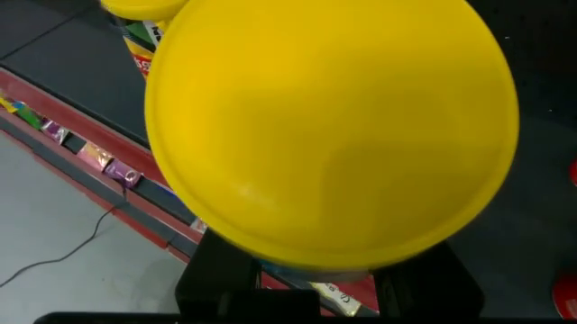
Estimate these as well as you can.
Query: How far does the pale floor at (x=45, y=198) lie from the point of view of this shot? Measure in centimeters. Return JSON.
Result: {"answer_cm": 134.1}
Query: Can you estimate how far the pale floor at (x=45, y=198) is from pixel (x=509, y=37)? Measure in centimeters. Return JSON.
Result: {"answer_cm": 172.5}
Query: Depth check: which is nearer the camera, pixel (x=556, y=292) or pixel (x=165, y=280)? Return JSON.
Result: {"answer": "pixel (x=556, y=292)"}
Query: What's the distance to pixel (x=509, y=37) from the camera position? Measure in centimeters. Return JSON.
Result: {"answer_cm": 32.7}
Query: Can you tell me which is farther away, pixel (x=97, y=73) or pixel (x=62, y=198)? Return JSON.
Result: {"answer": "pixel (x=62, y=198)"}
Query: depth from camera for pixel (x=80, y=106)
Measure in centimeters. Return JSON.
Result: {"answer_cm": 39.7}
Query: Does pixel (x=143, y=270) fall at a range of less than 50 centimeters from the camera? Return JSON.
Result: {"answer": false}
